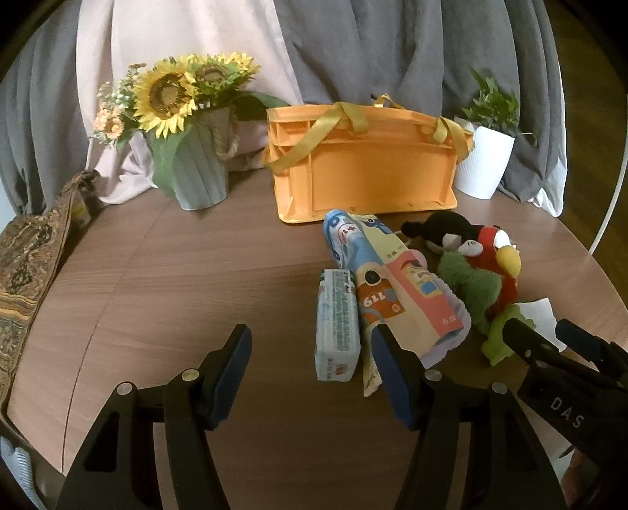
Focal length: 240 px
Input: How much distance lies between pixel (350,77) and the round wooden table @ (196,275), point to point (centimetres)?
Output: about 45.4 cm
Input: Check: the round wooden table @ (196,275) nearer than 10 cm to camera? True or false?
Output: false
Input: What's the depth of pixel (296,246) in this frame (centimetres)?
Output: about 29.0 cm
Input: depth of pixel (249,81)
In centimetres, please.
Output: about 34.6 cm
